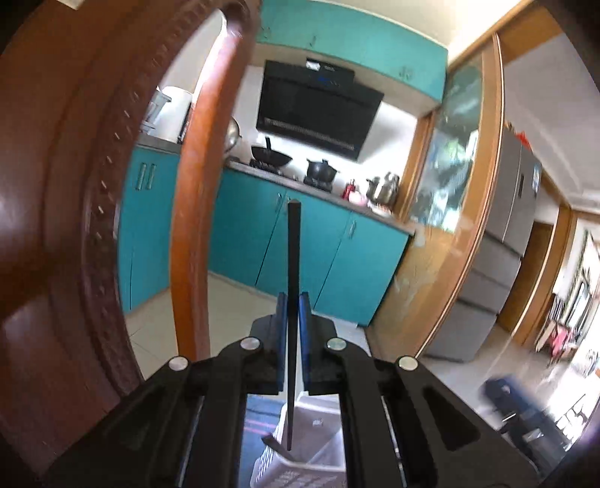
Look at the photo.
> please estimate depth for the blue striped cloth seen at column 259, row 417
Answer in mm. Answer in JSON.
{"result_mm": 280}
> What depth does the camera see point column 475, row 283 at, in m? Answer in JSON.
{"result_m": 1.211}
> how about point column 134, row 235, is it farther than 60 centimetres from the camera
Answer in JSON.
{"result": true}
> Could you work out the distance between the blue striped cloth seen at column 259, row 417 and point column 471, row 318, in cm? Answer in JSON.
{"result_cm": 173.8}
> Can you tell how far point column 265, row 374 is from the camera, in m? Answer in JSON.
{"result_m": 0.069}
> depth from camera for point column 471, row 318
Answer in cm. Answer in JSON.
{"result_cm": 125.7}
